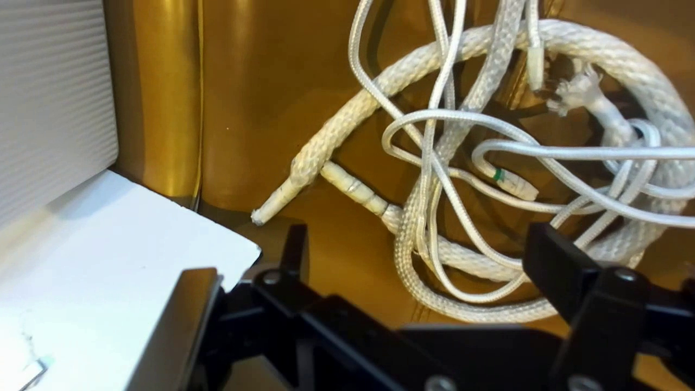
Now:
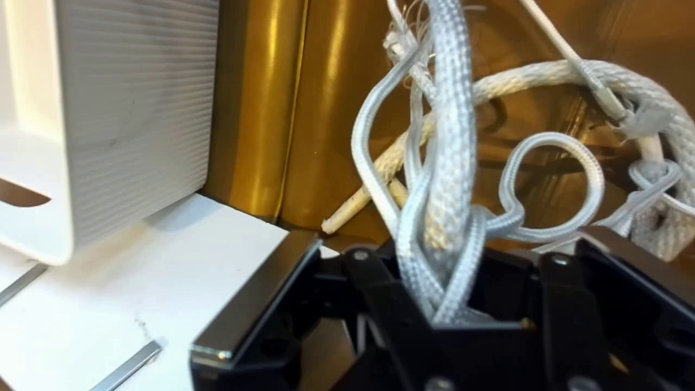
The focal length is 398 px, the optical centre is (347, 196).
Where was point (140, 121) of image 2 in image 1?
out of view
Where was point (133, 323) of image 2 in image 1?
[20, 336]
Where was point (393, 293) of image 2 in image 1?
on the gripper
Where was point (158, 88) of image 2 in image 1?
[16, 60]
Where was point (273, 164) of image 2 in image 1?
[186, 140]
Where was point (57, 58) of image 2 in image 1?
out of view
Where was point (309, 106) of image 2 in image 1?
[217, 74]
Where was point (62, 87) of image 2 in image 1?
out of view
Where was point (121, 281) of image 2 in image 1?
[11, 285]
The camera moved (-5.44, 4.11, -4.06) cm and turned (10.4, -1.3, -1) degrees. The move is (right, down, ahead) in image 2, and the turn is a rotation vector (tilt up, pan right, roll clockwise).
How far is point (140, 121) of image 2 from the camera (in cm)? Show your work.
In image 1: out of view, so can't triangulate
Depth: about 29.5 cm
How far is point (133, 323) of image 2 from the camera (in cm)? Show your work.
In image 1: (20, 336)
Lens distortion: small
Corrected for the turn = (20, 336) rotated by (-10.4, 1.3, 1) degrees = (5, 414)
Disparity in x = 5 - 133 = -128 px
Pixels from centre = 5 - 347 = -342 px
Depth = (focal length * move right - pixels from centre * move ahead) / disparity = (398 * (-5.44) - (-342) * (-4.06)) / (-128) = (-2165.12 - 1388.52) / (-128) = -3553.64 / (-128) = 27.8 cm
